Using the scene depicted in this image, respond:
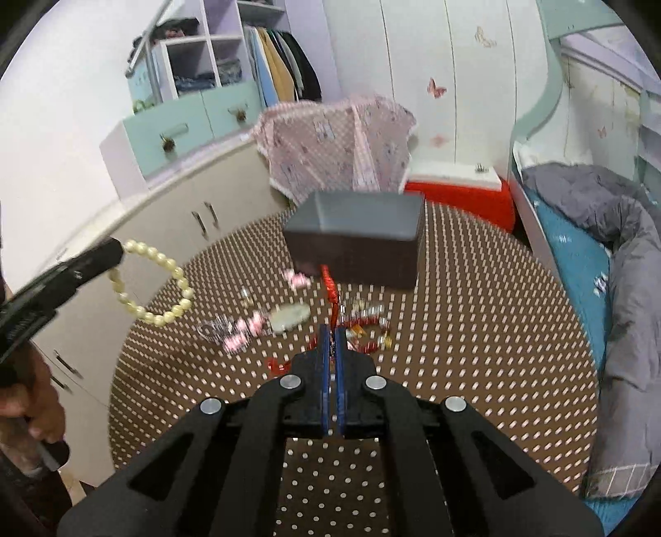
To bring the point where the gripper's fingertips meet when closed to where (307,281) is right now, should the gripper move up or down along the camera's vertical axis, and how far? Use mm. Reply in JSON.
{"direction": "up", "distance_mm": 23}

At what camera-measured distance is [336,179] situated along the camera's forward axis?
104.1 centimetres

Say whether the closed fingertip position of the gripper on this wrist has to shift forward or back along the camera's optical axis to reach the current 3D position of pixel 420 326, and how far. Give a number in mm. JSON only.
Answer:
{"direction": "forward", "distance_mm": 93}

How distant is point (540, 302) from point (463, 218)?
0.587 ft

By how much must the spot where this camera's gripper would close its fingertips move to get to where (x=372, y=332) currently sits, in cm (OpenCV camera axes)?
(3.8, 2.0, 9.6)

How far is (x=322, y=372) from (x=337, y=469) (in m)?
0.12

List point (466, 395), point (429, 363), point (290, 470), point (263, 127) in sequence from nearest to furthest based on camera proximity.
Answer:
point (290, 470), point (466, 395), point (429, 363), point (263, 127)

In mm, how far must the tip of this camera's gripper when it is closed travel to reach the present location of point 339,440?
92

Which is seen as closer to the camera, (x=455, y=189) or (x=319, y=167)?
(x=319, y=167)

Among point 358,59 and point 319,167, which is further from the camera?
point 358,59

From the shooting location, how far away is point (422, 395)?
17.1 centimetres

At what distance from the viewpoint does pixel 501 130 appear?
3.694 feet

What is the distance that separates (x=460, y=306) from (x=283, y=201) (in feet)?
3.85

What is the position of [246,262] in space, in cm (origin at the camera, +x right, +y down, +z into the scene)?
(-11.8, -1.1, 35.0)

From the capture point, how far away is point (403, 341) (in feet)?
0.70

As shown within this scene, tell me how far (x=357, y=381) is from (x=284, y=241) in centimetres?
31.4

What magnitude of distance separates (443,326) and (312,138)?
0.99 metres

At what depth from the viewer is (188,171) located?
75.8cm

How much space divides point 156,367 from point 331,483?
0.22 m

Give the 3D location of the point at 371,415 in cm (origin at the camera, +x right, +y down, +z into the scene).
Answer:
(1.2, 4.2, 6.5)

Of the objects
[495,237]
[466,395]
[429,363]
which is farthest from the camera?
[495,237]

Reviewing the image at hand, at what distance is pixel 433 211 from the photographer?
1.201 ft

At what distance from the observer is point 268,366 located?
21.6 cm

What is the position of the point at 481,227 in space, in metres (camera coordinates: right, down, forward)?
(0.218, -0.060, 0.316)

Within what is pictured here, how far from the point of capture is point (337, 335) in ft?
0.36

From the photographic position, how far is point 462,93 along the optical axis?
43.16 inches

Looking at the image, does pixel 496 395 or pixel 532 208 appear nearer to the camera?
pixel 496 395
